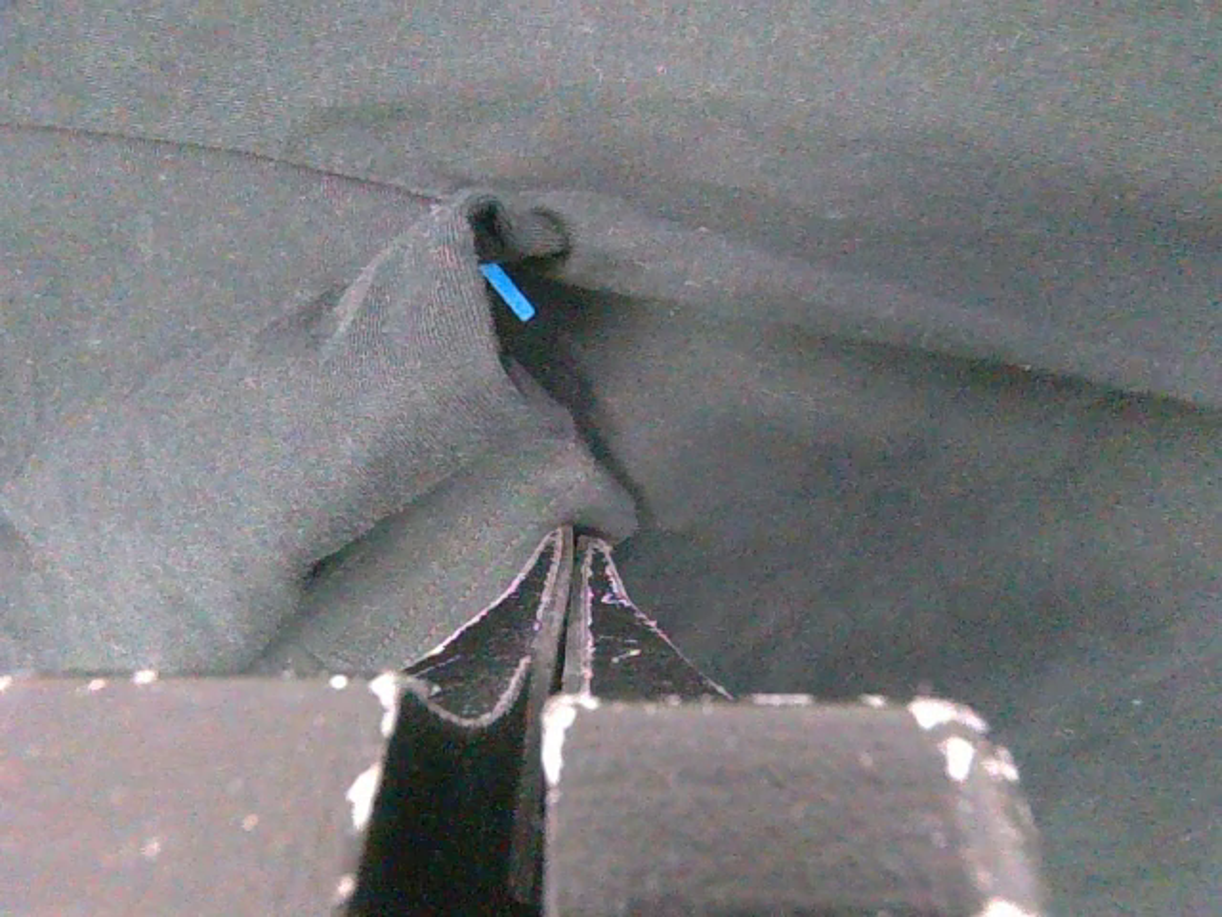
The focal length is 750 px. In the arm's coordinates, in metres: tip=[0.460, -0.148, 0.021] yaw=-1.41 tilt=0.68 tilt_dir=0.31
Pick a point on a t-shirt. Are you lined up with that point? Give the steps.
T-shirt: at (382, 440)
Where the gripper would land, going straight down: (580, 549)
Offset right in the image ≈ -0.021 m
Offset up in the image ≈ 0.030 m
Image right, in the arm's axes = (cos(yaw), sin(yaw)) = (cos(-1.41), sin(-1.41)) = (0.160, -0.987)
Image up, in the arm's axes = (-sin(yaw), cos(yaw)) = (0.987, 0.160)
Move = offset right × image right + offset up × image up = -0.021 × (0.160, -0.987) + 0.030 × (0.987, 0.160) = (0.026, 0.026) m
New position = tip + move = (0.460, -0.148) + (0.026, 0.026) = (0.486, -0.122) m
Distance to move = √(0.026² + 0.026²) = 0.037 m
Lined up (within 0.02 m)? 0.037 ≥ 0.02, so no
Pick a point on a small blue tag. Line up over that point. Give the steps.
Small blue tag: at (506, 291)
Where the gripper would land, going straight down: (580, 549)
Offset right in the image ≈ -0.013 m
Offset up in the image ≈ 0.051 m
Image right, in the arm's axes = (cos(yaw), sin(yaw)) = (cos(-1.41), sin(-1.41)) = (0.160, -0.987)
Image up, in the arm's axes = (-sin(yaw), cos(yaw)) = (0.987, 0.160)
Move = offset right × image right + offset up × image up = -0.013 × (0.160, -0.987) + 0.051 × (0.987, 0.160) = (0.048, 0.021) m
New position = tip + move = (0.460, -0.148) + (0.048, 0.021) = (0.508, -0.127) m
Distance to move = √(0.048² + 0.021²) = 0.052 m
Lined up before the move (within 0.02 m)? 0.052 ≥ 0.02, so no
